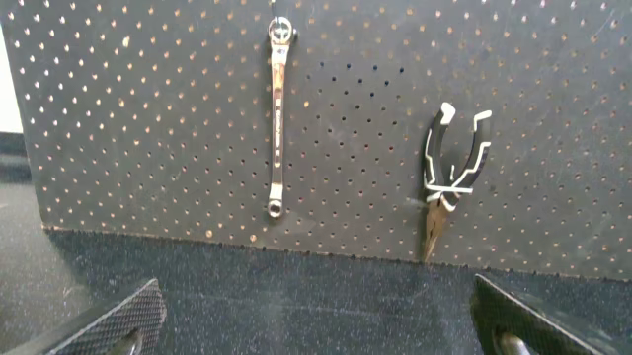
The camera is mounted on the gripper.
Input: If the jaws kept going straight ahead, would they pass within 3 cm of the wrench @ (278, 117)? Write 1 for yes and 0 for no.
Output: 0
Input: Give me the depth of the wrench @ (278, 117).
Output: 31.4 cm
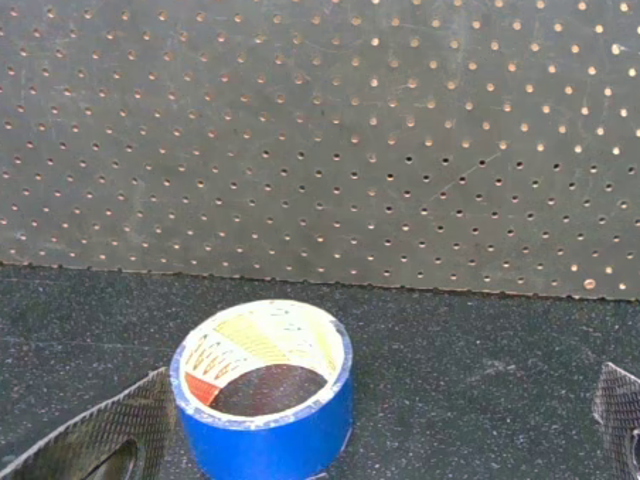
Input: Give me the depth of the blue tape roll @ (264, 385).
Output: 28.4 cm
